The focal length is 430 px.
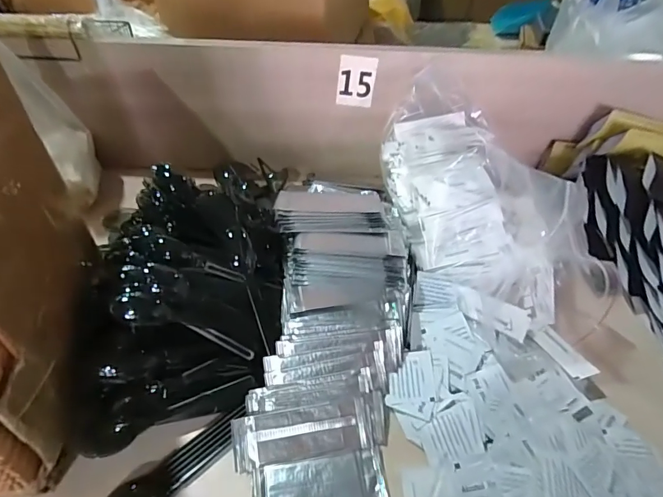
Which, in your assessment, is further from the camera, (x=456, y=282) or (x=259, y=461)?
(x=456, y=282)

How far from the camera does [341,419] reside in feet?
1.392

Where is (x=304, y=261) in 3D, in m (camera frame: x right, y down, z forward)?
(-0.030, 0.014, 0.465)

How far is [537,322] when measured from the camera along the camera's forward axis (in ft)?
1.668

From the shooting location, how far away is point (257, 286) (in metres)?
0.455

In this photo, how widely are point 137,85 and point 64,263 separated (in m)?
0.306

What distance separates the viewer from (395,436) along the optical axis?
0.430 m

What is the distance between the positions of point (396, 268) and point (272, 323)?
5.72 inches

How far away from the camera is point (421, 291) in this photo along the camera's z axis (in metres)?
0.493

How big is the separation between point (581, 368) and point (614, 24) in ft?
1.778

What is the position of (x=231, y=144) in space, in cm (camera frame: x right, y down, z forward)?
(-15.2, -15.8, 64.4)

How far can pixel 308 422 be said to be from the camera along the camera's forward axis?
1.385ft

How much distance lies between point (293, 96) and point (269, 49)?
73 millimetres

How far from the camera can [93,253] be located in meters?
0.474

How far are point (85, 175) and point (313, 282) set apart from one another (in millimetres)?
388

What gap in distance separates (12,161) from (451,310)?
44.2 cm

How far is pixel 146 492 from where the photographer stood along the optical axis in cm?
39.4

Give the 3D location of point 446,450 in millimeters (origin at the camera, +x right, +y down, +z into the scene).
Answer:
(112, 197, 415)

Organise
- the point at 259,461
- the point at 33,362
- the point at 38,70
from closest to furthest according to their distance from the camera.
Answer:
1. the point at 33,362
2. the point at 259,461
3. the point at 38,70

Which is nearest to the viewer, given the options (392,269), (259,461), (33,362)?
(33,362)

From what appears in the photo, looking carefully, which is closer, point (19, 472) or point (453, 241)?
point (19, 472)

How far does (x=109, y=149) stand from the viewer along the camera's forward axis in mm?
660

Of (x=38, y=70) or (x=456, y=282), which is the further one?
(x=38, y=70)
